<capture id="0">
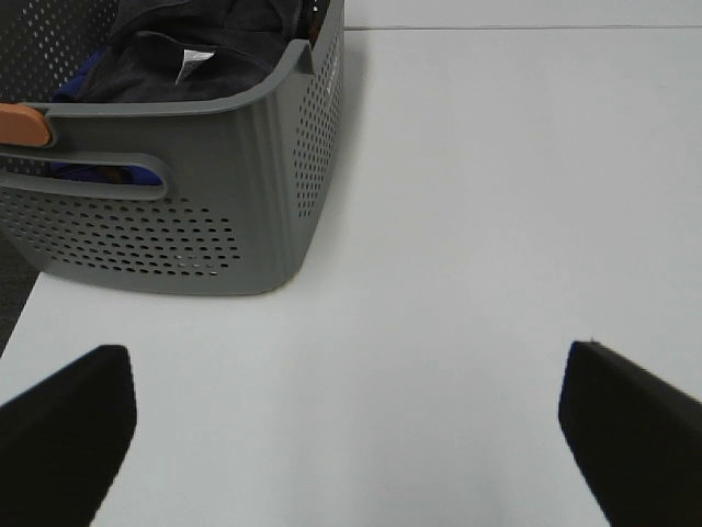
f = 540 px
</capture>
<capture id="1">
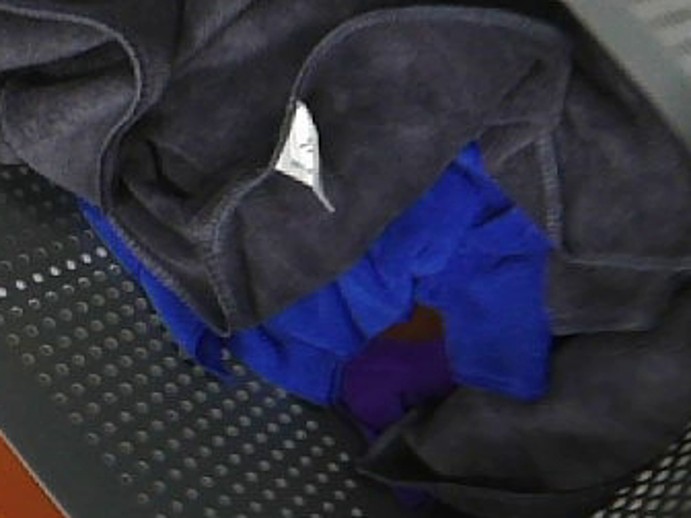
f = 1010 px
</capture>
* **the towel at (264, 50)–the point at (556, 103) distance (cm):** 12.3
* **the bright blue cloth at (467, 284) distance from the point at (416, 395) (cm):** 8.3
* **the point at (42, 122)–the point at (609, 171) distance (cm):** 20.9
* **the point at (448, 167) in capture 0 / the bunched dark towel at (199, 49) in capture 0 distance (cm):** 25.0
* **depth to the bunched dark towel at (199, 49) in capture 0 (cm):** 46.4
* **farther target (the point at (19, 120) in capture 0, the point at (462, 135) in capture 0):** point at (462, 135) in capture 0
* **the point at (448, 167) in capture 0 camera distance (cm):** 52.6
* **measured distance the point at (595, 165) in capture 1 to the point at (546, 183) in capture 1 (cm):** 1.8
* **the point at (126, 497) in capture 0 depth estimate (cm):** 33.8
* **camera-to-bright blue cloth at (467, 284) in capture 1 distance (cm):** 39.7
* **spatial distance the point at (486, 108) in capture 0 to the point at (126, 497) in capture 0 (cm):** 48.2
